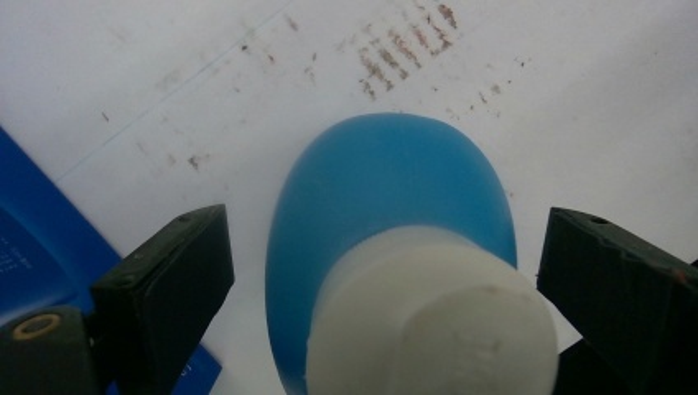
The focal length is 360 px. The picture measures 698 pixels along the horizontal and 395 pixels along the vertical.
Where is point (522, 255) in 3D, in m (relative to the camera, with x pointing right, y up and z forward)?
(0.119, -0.040, 0.245)

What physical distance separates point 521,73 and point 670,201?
0.140 meters

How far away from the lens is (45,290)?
166mm

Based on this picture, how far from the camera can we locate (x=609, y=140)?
236 mm

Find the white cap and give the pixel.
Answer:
[427,316]

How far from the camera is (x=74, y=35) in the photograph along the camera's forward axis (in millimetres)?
208

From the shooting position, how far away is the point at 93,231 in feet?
0.719

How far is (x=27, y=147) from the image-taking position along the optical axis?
0.705ft

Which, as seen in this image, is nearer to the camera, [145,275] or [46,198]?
[145,275]

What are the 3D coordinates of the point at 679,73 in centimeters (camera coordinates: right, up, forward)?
(21.5, 8.1, 23.1)

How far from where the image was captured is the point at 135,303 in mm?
61

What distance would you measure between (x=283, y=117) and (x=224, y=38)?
58 millimetres

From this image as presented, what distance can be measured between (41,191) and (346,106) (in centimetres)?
18.5

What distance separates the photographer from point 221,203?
226mm

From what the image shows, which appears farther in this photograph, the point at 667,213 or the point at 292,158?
the point at 667,213

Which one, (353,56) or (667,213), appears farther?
(667,213)

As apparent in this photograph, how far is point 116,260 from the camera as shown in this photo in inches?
8.64

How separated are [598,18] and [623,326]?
230 mm
